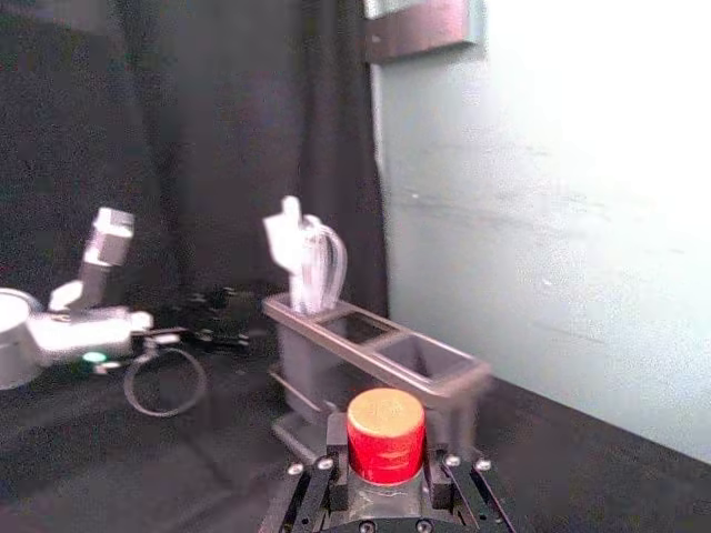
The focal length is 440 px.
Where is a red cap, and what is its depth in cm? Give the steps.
Location: (386, 416)
Endpoints: (385, 389), (385, 483)
Size in pixels = 483 − 389 = 94 px
Physical size ≈ 3.0 cm
Distance from the camera = focal length × physical size ÷ size in pixels = 440 × 3.0 ÷ 94 = 14.0 cm
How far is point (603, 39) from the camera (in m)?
0.66
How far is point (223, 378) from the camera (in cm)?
61.1
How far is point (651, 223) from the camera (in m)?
0.67
